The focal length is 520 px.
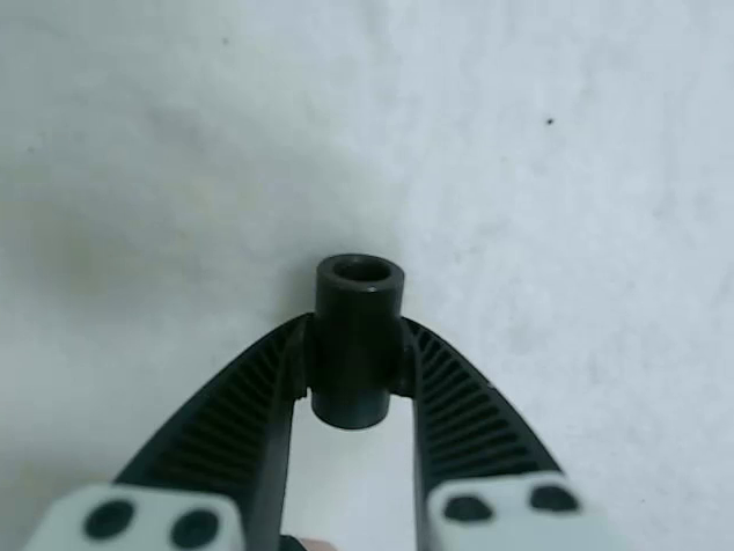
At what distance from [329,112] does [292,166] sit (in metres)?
0.015

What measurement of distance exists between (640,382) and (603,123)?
0.244ft

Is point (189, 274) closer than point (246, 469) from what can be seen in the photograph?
No

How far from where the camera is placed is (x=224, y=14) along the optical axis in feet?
0.359

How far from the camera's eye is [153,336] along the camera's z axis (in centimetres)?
14.2

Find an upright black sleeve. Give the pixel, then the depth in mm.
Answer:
[358,287], 114 mm

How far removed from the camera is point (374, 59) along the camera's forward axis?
0.370ft

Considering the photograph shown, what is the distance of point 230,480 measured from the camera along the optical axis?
0.279 feet

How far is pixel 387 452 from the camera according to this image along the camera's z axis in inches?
6.41

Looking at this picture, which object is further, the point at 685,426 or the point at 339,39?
the point at 685,426

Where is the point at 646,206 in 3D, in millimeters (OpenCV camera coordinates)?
(67, -17, 125)

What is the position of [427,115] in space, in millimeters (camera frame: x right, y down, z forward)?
(14, -36, 117)

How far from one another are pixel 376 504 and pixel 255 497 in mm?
101

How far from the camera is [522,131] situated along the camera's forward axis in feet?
0.388

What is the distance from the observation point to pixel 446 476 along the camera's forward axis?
0.278 feet

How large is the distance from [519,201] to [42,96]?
111mm

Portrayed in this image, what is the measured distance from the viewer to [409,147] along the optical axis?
12.0 centimetres
